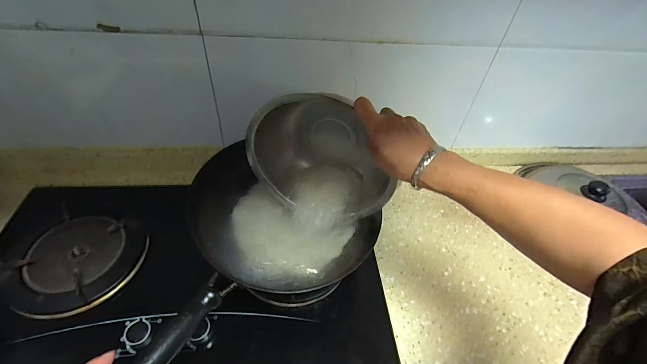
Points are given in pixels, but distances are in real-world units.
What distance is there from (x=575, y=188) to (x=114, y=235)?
1.063m

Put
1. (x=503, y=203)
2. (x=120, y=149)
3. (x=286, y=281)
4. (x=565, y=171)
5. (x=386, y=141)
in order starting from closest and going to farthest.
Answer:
(x=503, y=203) → (x=386, y=141) → (x=286, y=281) → (x=120, y=149) → (x=565, y=171)

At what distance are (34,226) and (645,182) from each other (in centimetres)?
156.6

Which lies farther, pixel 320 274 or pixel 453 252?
pixel 453 252

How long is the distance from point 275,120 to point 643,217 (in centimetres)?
95.6

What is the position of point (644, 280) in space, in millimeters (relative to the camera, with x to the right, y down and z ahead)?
(246, 75, 242)

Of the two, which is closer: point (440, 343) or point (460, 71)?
point (440, 343)

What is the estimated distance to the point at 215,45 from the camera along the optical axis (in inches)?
27.99

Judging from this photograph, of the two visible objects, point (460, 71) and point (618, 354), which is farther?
point (460, 71)

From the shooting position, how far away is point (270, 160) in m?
0.554

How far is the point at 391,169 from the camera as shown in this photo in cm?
38.8

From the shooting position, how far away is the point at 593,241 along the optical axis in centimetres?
26.8

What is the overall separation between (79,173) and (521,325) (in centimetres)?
104.3

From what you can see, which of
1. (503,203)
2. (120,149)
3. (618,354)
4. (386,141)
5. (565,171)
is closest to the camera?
(618,354)

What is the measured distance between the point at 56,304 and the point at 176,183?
0.364 metres

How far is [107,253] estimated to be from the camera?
1.998 ft

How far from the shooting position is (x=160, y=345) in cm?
35.8

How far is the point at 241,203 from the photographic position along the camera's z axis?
0.610 m

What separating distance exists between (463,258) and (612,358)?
473 millimetres

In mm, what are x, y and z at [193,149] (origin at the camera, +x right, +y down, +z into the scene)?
(-325, -81, 792)

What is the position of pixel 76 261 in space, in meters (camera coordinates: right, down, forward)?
(-0.459, 0.148, 0.586)

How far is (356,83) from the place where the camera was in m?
0.702

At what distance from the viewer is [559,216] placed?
0.937 feet
